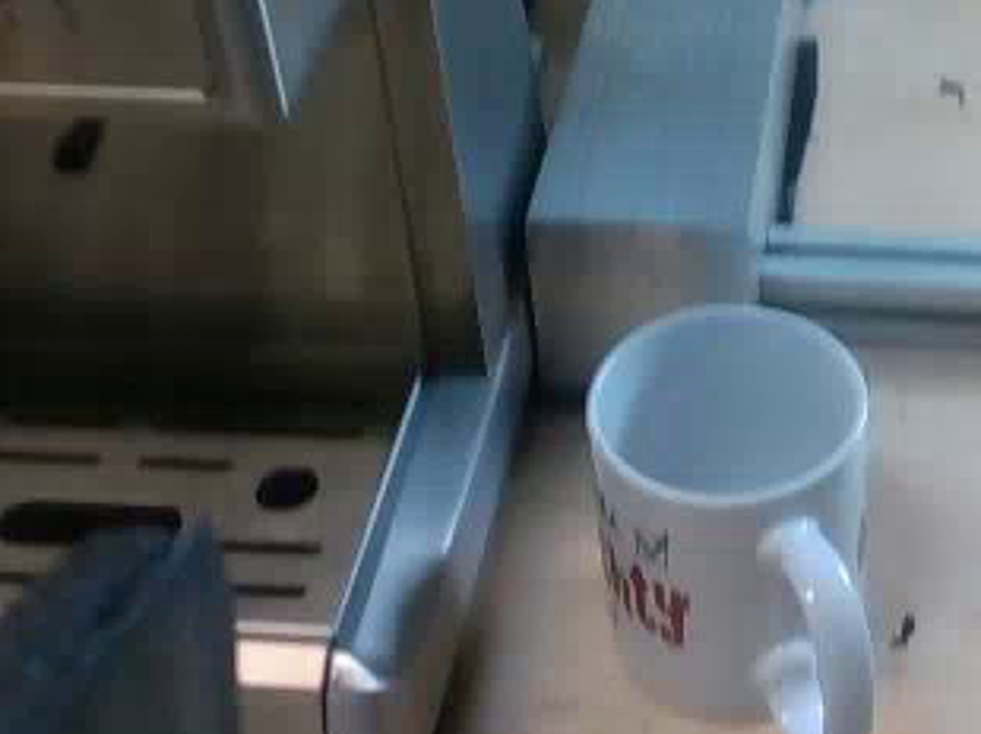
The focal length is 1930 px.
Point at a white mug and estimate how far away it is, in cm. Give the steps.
Pixel: (729, 409)
Edges: (725, 307), (735, 715)
Apparent size = √((735 − 725)² + (715 − 307)²) = 408 px
Real size ≈ 12.1 cm
Distance = focal length × real size ÷ apparent size = 1930 × 12.1 ÷ 408 = 57.2 cm
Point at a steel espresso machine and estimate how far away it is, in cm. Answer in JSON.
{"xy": [90, 77], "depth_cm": 44.3}
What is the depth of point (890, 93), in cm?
83.8
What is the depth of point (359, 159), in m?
0.588
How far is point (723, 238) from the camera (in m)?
0.645
